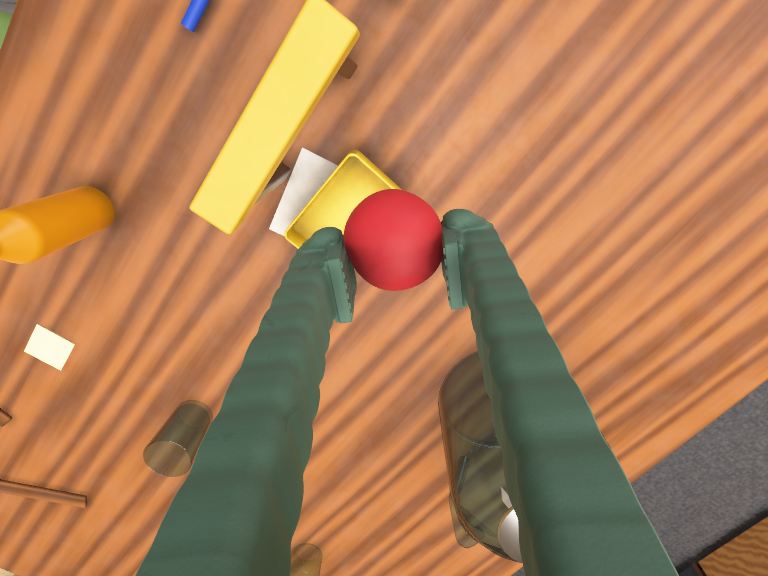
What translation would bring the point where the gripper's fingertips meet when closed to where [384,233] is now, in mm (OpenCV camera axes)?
(-6, -9, -32)

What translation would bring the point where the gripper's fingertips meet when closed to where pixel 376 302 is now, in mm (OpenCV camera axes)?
(-18, 36, 420)

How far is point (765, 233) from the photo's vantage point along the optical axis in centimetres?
60.4

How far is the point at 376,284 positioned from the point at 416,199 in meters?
0.045

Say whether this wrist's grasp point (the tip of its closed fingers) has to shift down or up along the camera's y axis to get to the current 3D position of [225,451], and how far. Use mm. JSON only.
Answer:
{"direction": "down", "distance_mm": 50}

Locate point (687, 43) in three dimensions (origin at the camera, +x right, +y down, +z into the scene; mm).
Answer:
(353, -284, 516)

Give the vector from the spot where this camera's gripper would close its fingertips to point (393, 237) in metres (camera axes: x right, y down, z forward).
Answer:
(-0.002, -0.008, -0.033)

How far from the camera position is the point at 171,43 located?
20.61 inches

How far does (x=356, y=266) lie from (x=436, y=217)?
0.147 ft

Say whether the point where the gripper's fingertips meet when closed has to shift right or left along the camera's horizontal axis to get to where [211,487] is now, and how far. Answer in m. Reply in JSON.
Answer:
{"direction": "left", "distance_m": 0.040}

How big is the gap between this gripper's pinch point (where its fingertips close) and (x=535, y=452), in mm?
159

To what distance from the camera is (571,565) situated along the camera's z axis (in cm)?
6.3

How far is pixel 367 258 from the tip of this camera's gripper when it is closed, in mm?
30

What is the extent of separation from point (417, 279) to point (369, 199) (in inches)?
1.75

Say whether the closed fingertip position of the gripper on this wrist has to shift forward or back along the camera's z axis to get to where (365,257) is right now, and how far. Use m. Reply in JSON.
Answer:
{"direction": "back", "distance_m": 0.026}

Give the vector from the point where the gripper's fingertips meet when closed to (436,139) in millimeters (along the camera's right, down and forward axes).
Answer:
(60, -173, 329)

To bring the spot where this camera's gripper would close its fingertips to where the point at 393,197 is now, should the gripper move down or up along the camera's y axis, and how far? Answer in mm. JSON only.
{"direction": "up", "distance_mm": 28}

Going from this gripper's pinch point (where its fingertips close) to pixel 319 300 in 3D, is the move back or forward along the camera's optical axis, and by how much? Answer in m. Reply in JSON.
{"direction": "back", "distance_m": 0.059}

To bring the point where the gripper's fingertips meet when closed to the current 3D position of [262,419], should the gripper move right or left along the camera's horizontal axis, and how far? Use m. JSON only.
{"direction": "left", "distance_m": 0.035}

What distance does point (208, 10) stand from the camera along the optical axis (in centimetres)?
51.0
